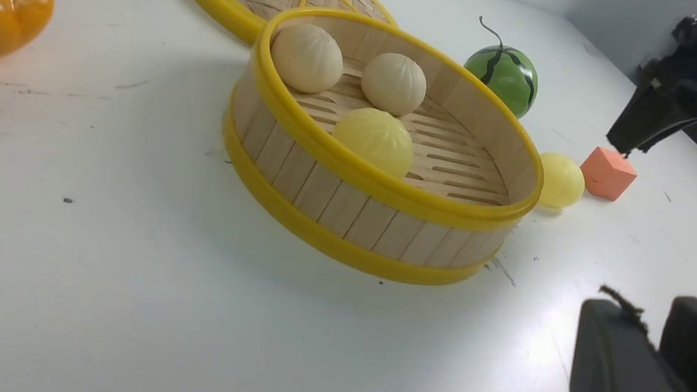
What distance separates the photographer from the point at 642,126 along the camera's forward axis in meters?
0.48

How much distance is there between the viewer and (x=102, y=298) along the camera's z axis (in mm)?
304

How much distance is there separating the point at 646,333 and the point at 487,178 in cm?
39.8

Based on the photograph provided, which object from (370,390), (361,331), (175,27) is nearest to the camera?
(370,390)

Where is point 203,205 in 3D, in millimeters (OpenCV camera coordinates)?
(-81, 5, 377)

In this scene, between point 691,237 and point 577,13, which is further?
point 577,13

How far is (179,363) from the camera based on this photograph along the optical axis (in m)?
0.30

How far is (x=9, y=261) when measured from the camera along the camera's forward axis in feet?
0.97

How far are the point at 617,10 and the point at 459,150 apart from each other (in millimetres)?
834

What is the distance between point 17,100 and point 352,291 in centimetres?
21.2

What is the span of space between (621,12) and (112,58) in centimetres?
102.3

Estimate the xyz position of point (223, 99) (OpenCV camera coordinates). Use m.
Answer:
(-0.086, -0.067, 0.461)

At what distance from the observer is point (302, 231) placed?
0.39 meters

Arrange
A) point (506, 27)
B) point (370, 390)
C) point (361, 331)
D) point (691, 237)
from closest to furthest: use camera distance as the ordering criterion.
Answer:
point (370, 390), point (361, 331), point (691, 237), point (506, 27)

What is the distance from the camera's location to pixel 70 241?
319 millimetres

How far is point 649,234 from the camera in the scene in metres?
0.63

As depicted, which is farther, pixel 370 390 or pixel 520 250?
pixel 520 250

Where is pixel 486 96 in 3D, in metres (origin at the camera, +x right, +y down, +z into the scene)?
(0.110, -0.079, 0.515)

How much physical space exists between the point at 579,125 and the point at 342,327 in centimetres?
52.0

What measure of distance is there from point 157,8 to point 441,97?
0.766 feet

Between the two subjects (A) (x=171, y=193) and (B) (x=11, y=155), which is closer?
(B) (x=11, y=155)

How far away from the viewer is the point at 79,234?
324 millimetres

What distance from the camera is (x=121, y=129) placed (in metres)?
0.39
